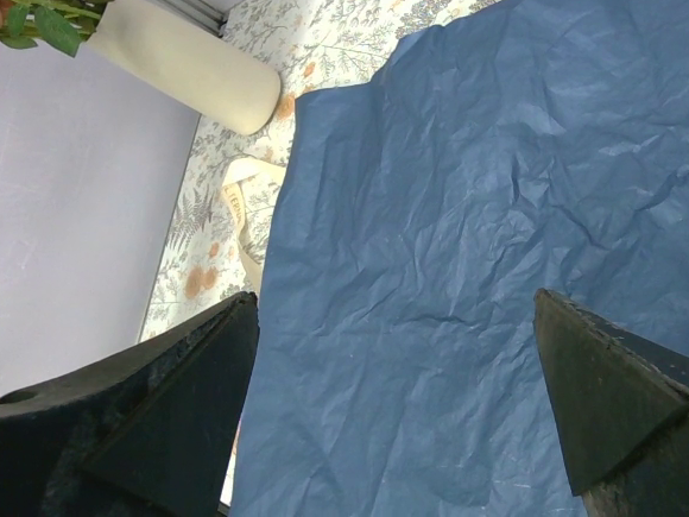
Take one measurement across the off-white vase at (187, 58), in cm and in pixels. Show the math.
True span ~ 8.4 cm
Opposite edges: (168, 94), (203, 30)
Apparent span = sqrt((203 - 168)**2 + (94 - 30)**2) = 73 px
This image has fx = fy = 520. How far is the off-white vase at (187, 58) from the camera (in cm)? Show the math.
Depth = focal length * true span / apparent span = 520 * 8.4 / 73 = 59.8 cm
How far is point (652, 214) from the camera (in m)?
0.320
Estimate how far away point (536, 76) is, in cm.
38.7
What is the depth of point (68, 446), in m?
0.064
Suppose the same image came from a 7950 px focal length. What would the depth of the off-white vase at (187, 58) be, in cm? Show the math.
Depth = focal length * true span / apparent span = 7950 * 8.4 / 73 = 914.8 cm
